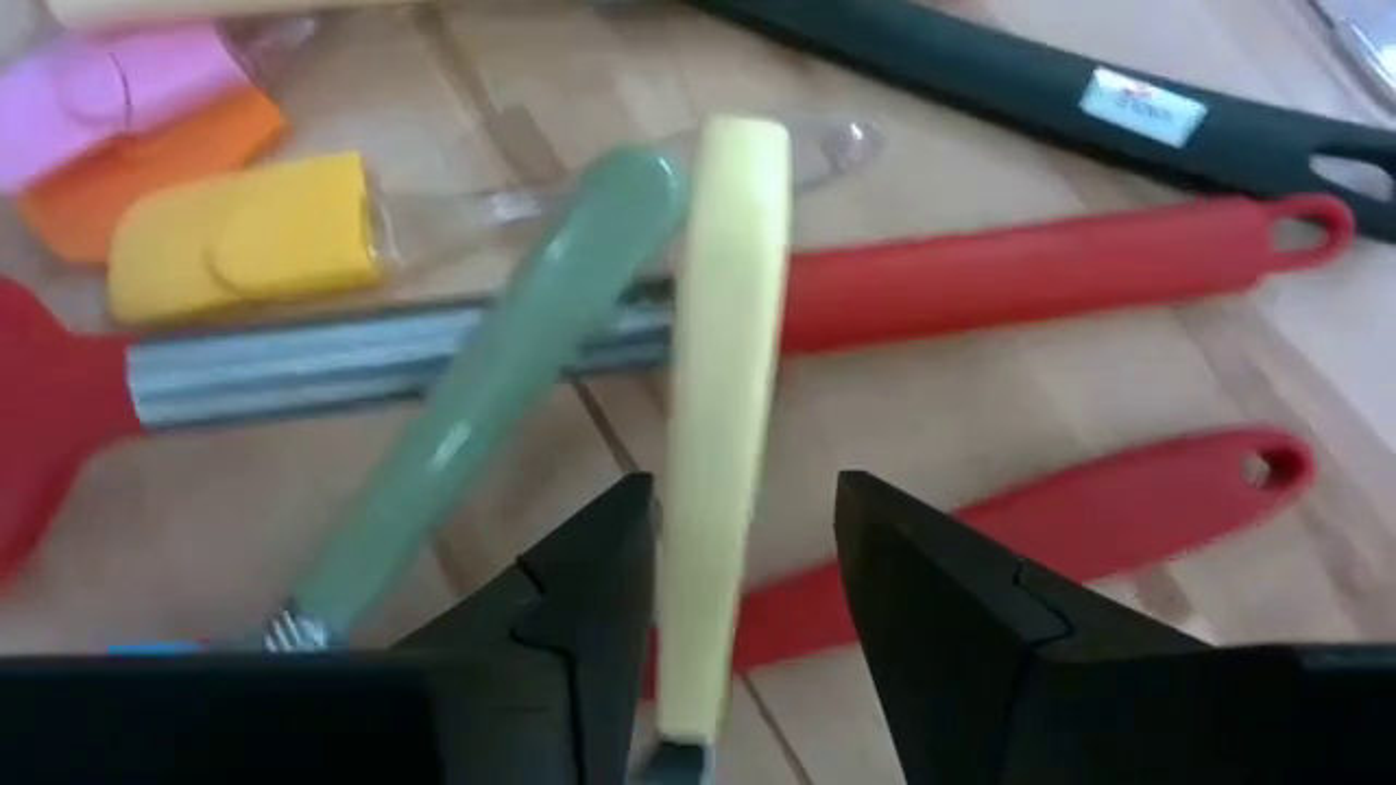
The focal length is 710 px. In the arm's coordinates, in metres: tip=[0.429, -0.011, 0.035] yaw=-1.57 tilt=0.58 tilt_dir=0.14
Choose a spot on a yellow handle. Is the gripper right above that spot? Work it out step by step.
Yellow handle: pixel (720, 393)
Going straight down, the gripper lands at: (765, 522)
Error right in the picture ≈ -0.006 m
Error up in the picture ≈ 0.017 m
Picture right, in the arm's axes = (cos(yaw), sin(yaw)) = (cos(-1.57), sin(-1.57)) = (0.001, -1.000)
Picture up, in the arm's axes = (-sin(yaw), cos(yaw)) = (1.000, 0.001)
Move = error right * picture right + error up * picture up = -0.006 * (0.001, -1.000) + 0.017 * (1.000, 0.001) = (0.017, 0.006) m
Target = tip + move = (0.429, -0.011) + (0.017, 0.006) = (0.446, -0.005) m
Distance to move = sqrt(0.017^2 + 0.006^2) = 0.018 m
Lined up (within 0.02 m)? 0.018 < 0.02, so yes
